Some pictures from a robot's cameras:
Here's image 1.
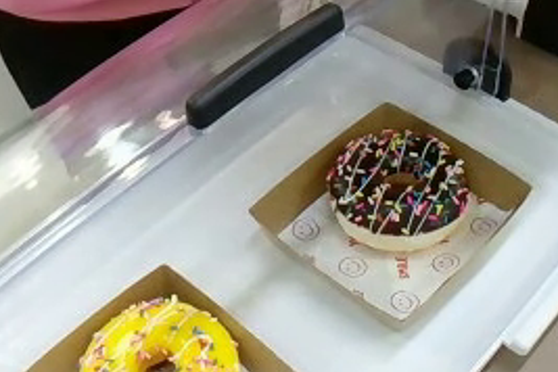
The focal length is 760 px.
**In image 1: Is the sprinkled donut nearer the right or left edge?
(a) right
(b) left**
(a)

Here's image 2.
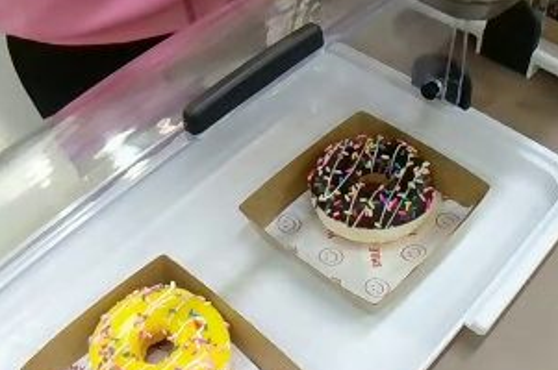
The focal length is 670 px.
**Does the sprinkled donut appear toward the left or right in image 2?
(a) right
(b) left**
(a)

